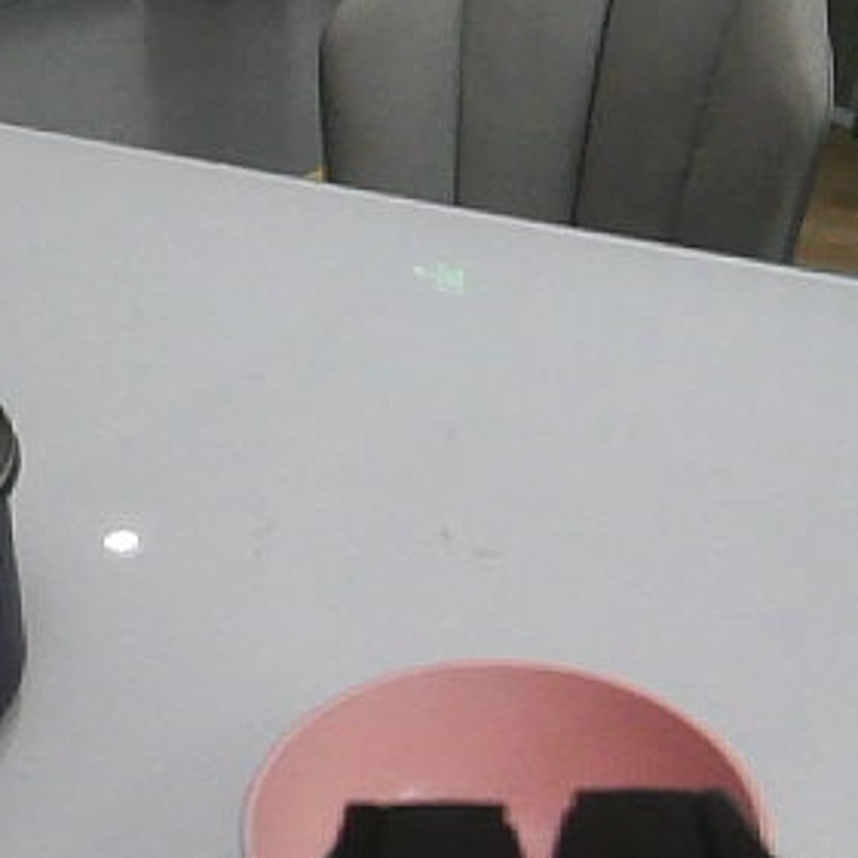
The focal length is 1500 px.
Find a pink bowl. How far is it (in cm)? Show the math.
Position in the image: (522, 736)
Edge pixels: (246, 814), (730, 756)
Span in pixels = √((730 - 246)² + (814 - 756)²) = 487 px
Actual span ≈ 13.1 cm
Depth = focal length · actual span / span in pixels = 1500 · 13.1 / 487 = 40.3 cm
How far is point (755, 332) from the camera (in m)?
0.821
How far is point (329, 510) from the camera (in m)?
0.636
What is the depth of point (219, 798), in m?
0.476
